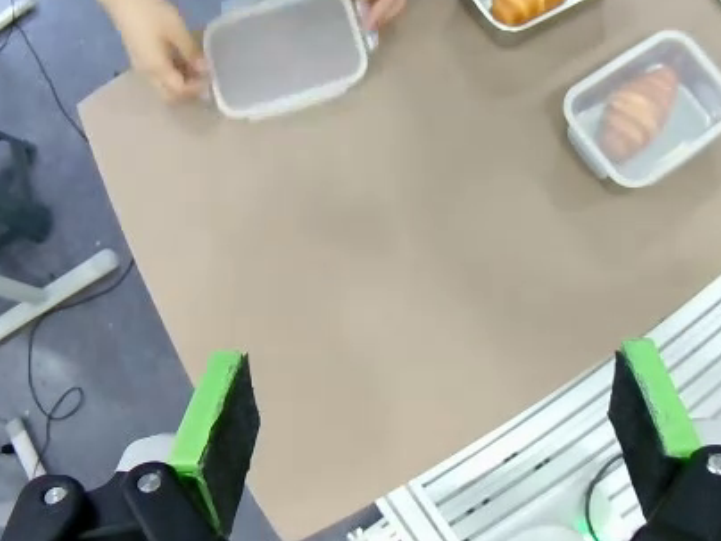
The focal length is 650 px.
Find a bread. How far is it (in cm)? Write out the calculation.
Pixel: (639, 106)
Edge pixels: (617, 89), (658, 131)
Span in pixels = √((658 - 617)² + (131 - 89)²) = 59 px
Physical span ≈ 6.7 cm
Depth = focal length · physical span / span in pixels = 650 · 6.7 / 59 = 73.8 cm
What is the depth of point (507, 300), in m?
0.677
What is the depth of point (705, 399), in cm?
76.9
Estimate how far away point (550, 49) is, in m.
0.770
